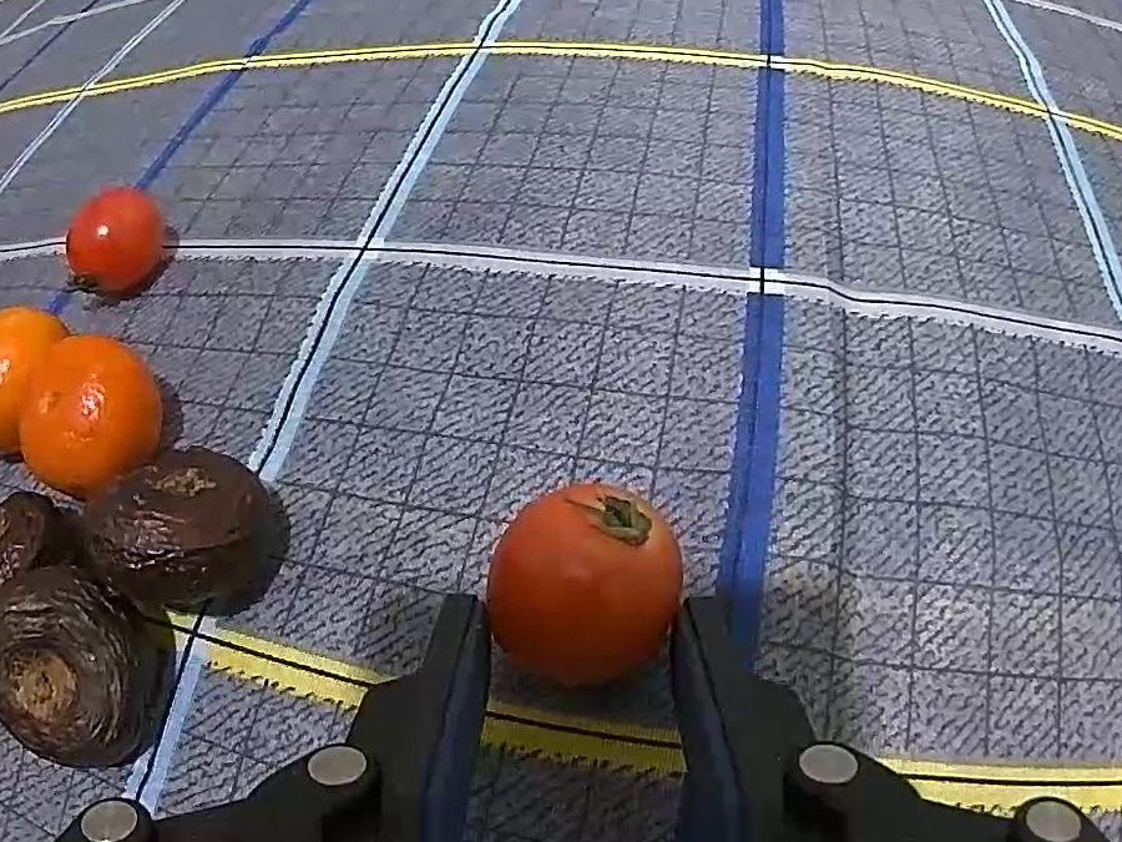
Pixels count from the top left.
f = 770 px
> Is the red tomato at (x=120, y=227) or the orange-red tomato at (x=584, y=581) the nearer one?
orange-red tomato
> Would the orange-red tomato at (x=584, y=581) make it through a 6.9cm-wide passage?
yes
